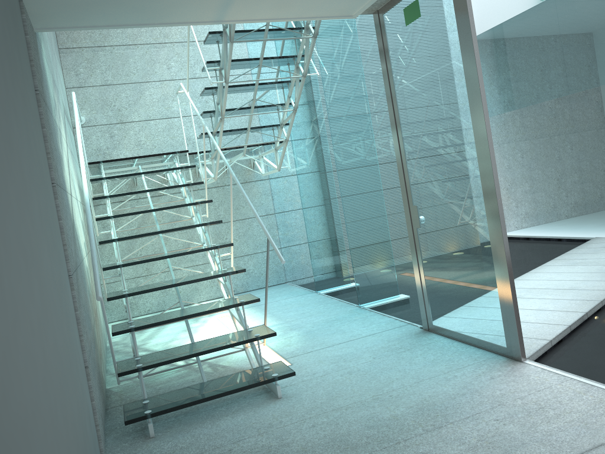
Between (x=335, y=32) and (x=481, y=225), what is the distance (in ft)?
6.33

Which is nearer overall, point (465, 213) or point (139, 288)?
point (465, 213)

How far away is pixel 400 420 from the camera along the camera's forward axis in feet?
7.12

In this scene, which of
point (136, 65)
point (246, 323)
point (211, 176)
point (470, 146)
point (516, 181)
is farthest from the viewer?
point (516, 181)

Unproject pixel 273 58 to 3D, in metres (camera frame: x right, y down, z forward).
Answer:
(-0.23, -1.19, 4.15)

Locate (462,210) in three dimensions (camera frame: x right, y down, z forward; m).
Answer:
(0.86, 0.01, 2.82)

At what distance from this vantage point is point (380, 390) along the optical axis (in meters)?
2.51

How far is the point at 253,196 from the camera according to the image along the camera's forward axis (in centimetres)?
593

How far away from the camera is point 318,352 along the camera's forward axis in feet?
10.7

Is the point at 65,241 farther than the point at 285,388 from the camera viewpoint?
No

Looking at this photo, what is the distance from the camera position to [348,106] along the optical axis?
3867 millimetres

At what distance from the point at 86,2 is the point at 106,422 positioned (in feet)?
6.73

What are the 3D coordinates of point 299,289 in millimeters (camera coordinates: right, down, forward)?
(-34, 847, 5509)

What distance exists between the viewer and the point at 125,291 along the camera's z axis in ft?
10.3

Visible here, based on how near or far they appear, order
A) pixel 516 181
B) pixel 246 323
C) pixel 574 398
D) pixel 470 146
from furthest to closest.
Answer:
pixel 516 181, pixel 246 323, pixel 470 146, pixel 574 398

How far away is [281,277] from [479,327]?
3387 mm

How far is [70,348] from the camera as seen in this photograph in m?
1.85

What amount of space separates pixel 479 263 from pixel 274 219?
348 cm

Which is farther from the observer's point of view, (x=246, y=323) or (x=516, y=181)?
(x=516, y=181)

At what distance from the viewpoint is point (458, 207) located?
2845 millimetres

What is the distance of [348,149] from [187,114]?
7.91ft

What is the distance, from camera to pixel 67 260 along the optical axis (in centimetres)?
226

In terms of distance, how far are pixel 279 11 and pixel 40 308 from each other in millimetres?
2113
